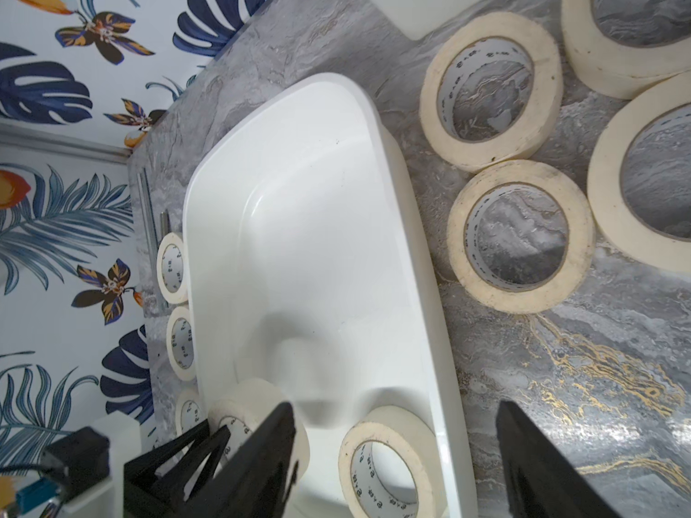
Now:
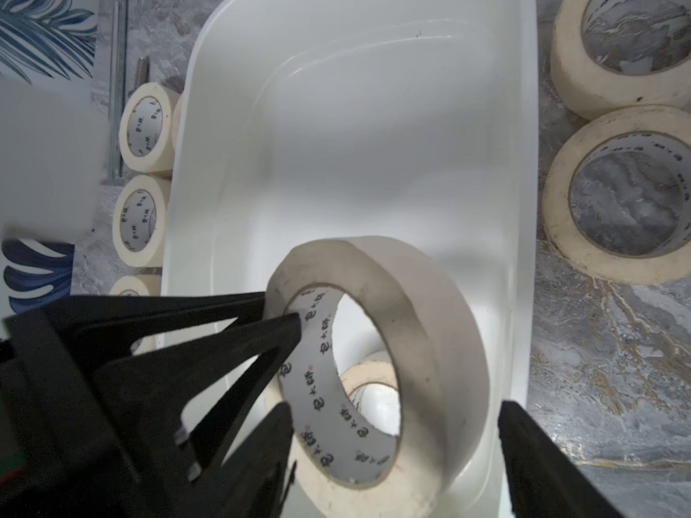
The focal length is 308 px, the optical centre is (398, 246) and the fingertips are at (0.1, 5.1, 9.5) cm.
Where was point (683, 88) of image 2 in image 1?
[521, 141]
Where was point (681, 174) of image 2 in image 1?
[553, 203]
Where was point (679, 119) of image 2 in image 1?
[526, 167]
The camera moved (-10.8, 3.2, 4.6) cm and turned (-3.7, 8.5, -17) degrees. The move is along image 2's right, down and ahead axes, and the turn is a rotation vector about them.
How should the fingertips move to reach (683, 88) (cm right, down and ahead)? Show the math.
Same point in image 1: (521, 141)
Lens distortion: small
With the camera's turn undone = (521, 141) rotated by (3.7, -8.5, 17) degrees = (500, 158)
Disparity in x = 500 - 683 = -183 px
Pixels from centre = 500 - 398 = 102 px
Depth = (focal length * move right - pixels from centre * move ahead) / disparity = (308 * (-10.8) - 102 * 4.6) / (-183) = (-3326.4 - 469.2) / (-183) = -3795.6 / (-183) = 20.7 cm
Right of the camera ≈ 19.2 cm
Down from the camera ≈ -10.0 cm
From the fingertips = (right, down, depth) - fingertips = (19.2, -10.0, 20.7) - (0.1, 5.1, 9.5) = (19.1, -15.1, 11.2) cm
Between the fingers? no
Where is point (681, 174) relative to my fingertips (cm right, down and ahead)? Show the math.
Same point in image 1: (553, 203)
Lens distortion: small
With the camera's turn undone = (553, 203) rotated by (3.7, -8.5, 17) degrees = (509, 224)
Disparity in x = 509 - 681 = -172 px
Pixels from centre = 509 - 398 = 111 px
Depth = (focal length * move right - pixels from centre * move ahead) / disparity = (308 * (-10.8) - 111 * 4.6) / (-172) = (-3326.4 - 510.6) / (-172) = -3837 / (-172) = 22.3 cm
Right of the camera ≈ 20.6 cm
Down from the camera ≈ -4.9 cm
From the fingertips = (right, down, depth) - fingertips = (20.6, -4.9, 22.3) - (0.1, 5.1, 9.5) = (20.5, -10.0, 12.8) cm
Between the fingers? no
